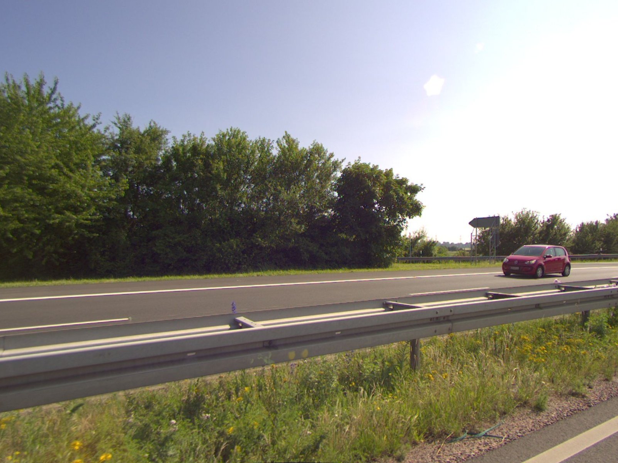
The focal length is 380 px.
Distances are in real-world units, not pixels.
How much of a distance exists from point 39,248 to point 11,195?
16.6 ft

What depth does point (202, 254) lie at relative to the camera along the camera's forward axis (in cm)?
1913

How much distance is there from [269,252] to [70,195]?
36.2 ft

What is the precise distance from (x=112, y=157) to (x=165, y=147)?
324 centimetres

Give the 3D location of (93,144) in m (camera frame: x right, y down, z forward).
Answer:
(-12.84, -4.98, 22.38)

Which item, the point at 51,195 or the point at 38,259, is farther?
the point at 38,259

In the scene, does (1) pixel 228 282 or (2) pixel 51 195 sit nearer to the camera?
(1) pixel 228 282

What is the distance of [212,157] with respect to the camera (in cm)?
2154

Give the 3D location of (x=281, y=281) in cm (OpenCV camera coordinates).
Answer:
(-95, 167, 1318)

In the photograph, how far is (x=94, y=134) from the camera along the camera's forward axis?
900 inches

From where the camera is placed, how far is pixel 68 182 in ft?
67.5

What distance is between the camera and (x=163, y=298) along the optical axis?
31.6 feet

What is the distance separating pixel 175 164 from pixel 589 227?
49078 mm

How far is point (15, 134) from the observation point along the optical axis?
1943cm

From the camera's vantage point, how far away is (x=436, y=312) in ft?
13.4

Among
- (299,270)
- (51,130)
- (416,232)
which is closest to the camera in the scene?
(299,270)

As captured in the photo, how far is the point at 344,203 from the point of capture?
2231 cm

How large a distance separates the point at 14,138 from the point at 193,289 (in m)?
15.4

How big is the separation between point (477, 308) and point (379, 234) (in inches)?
751

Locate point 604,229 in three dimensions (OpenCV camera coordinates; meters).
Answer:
(36.20, -0.22, 47.57)

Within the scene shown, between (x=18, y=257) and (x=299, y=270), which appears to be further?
(x=18, y=257)

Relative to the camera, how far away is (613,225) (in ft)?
156

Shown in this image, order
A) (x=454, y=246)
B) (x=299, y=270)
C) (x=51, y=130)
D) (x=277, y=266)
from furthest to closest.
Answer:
(x=454, y=246) > (x=51, y=130) > (x=277, y=266) > (x=299, y=270)
